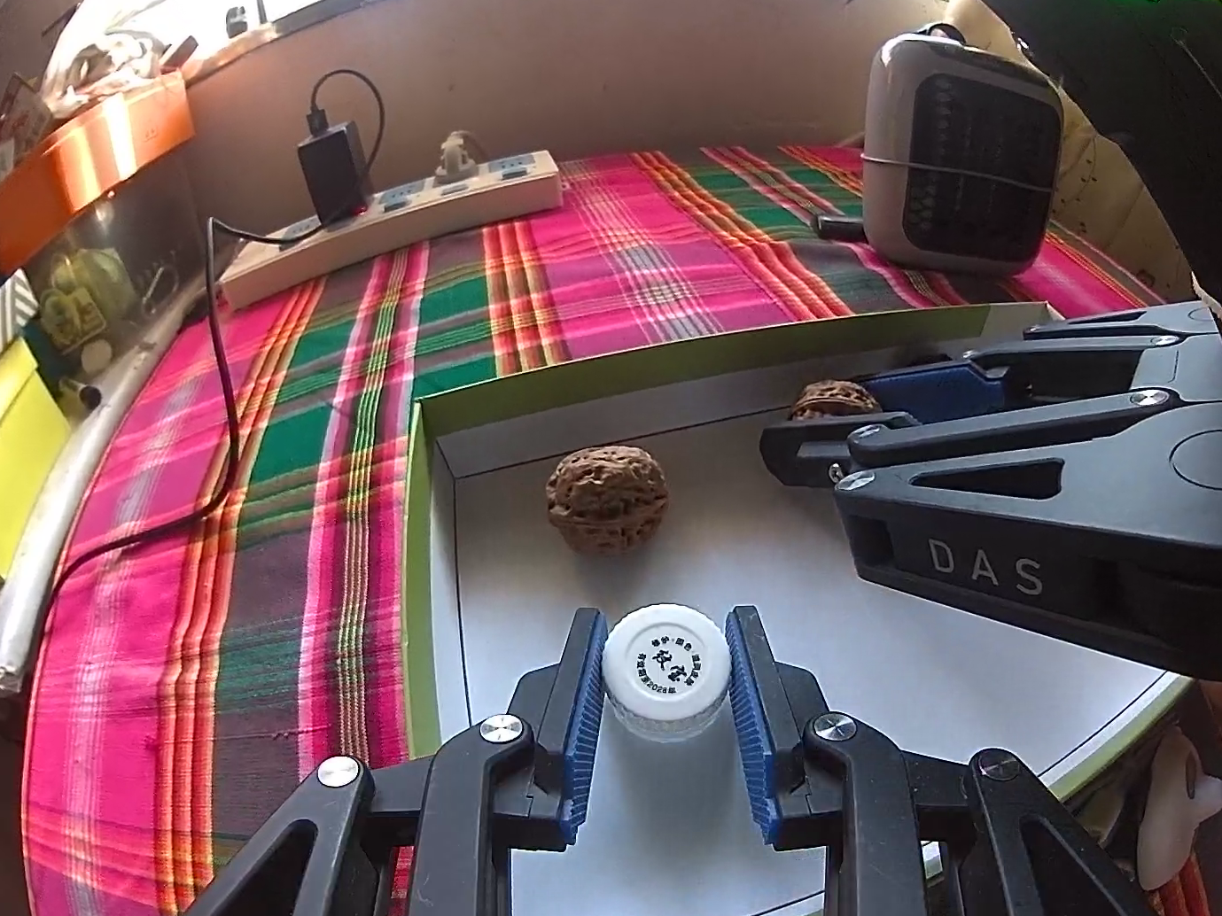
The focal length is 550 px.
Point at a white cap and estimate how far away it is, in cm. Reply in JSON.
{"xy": [664, 663], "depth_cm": 10.7}
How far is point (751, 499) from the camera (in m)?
0.161
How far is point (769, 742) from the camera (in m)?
0.075
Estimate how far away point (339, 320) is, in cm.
25.1
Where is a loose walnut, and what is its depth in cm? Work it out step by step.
Position in the image: (608, 500)
Edge pixels: (547, 506), (669, 493)
Apparent size = √((669 − 547)² + (506 − 493)²) = 123 px
Actual size ≈ 3.2 cm
Depth = focal length × actual size / apparent size = 550 × 3.2 / 123 = 14.3 cm
